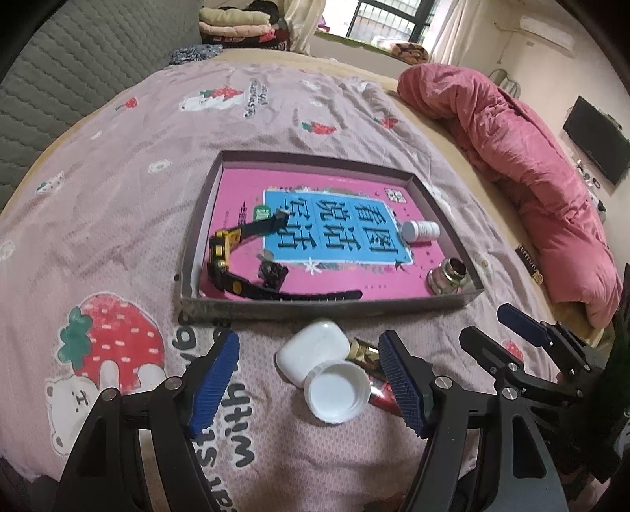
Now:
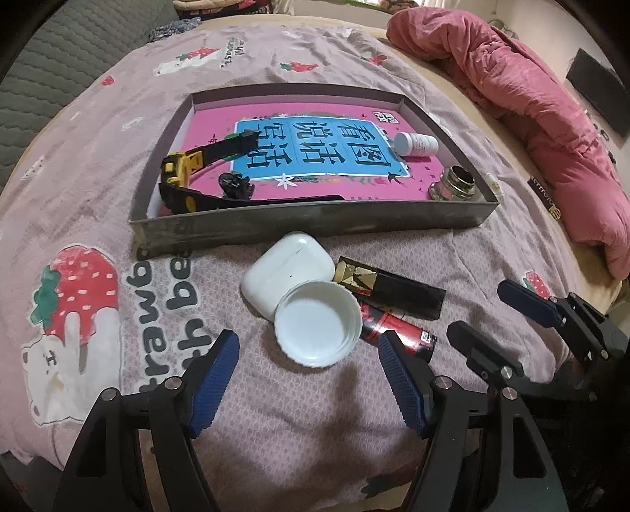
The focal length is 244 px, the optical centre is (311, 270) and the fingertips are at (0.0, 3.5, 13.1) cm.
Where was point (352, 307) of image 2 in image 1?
[363, 381]
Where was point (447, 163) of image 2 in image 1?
[446, 249]
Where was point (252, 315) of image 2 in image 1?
[283, 382]
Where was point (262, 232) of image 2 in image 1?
[293, 315]
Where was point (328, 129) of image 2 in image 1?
[346, 210]
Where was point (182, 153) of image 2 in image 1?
[226, 231]
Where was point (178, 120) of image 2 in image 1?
[210, 181]
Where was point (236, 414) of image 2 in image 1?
[271, 457]
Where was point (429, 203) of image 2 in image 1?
[428, 298]
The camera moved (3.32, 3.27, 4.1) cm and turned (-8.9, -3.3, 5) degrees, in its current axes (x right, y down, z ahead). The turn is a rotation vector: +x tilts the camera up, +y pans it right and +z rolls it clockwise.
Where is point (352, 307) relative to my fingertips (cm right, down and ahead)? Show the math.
Same point in image 1: (363, 381)
Lens distortion: too large to triangulate
Depth by eye: about 14.0 cm
Right of the camera: about 2.5 cm
Down from the camera: about 2.2 cm
From the fingertips = (right, down, depth) - fingertips = (2.5, 2.2, 14.0) - (0.0, 3.5, 13.1) = (2.5, -1.3, 0.9) cm
Between the fingers? maybe
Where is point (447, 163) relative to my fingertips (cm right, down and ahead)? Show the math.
Same point in image 1: (446, 249)
Lens distortion: too large to triangulate
Depth by eye: about 22.9 cm
Right of the camera: about 15.8 cm
Down from the camera: about -12.3 cm
From the fingertips = (right, down, depth) - fingertips = (15.8, -12.3, 22.9) - (0.0, 3.5, 13.1) = (15.8, -15.8, 9.8) cm
Between the fingers? no
